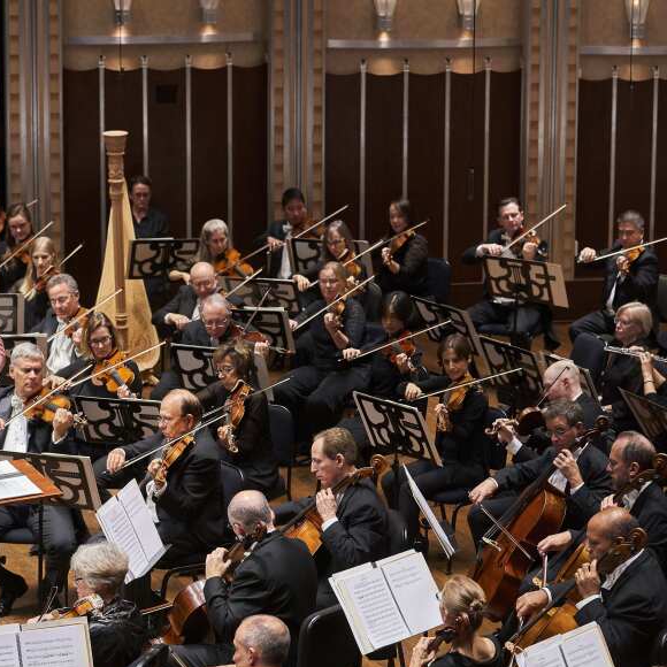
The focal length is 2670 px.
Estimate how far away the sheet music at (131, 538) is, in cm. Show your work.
Opposite edges: (113, 495), (150, 571)
Physical span ≈ 31.8 cm
Span in the image = √((150 − 113)² + (571 − 495)²) = 85 px
Depth = focal length × physical span / span in the image = 2670 × 31.8 / 85 = 998.9 cm
